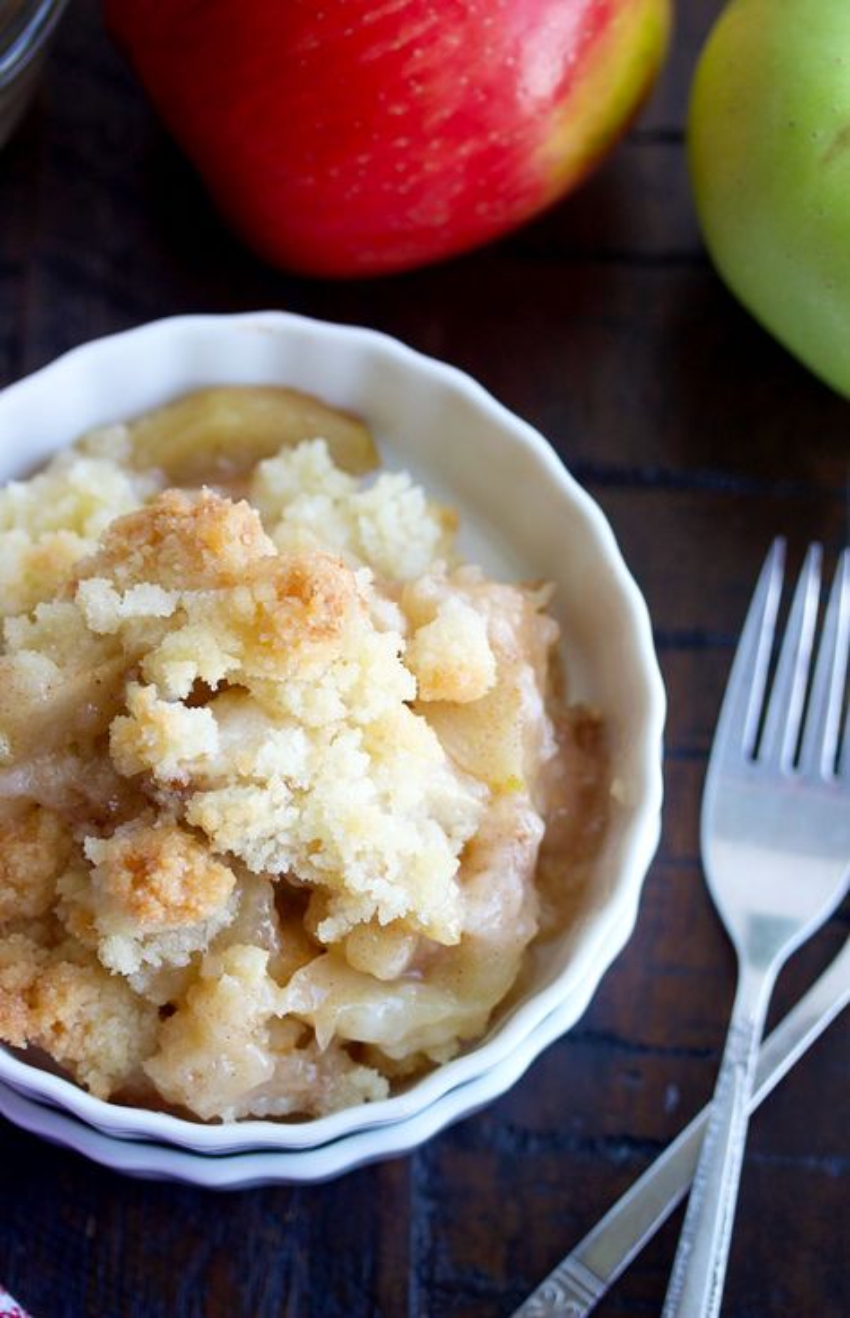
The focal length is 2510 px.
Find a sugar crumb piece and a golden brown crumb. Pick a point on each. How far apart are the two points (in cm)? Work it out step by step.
Sugar crumb piece: pixel (452, 655), depth ≈ 31.2 cm
Golden brown crumb: pixel (182, 542), depth ≈ 30.8 cm
Gap in the image plane ≈ 3.6 cm
Depth gap = 31.2 - 30.8 = 0.4 cm
Straight-line distance = √(gap in the image plane² + depth gap²) = √(3.6² + 0.4²) = 3.6 cm
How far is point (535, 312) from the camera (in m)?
0.398
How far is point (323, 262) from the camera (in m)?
0.385
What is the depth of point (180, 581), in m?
0.308
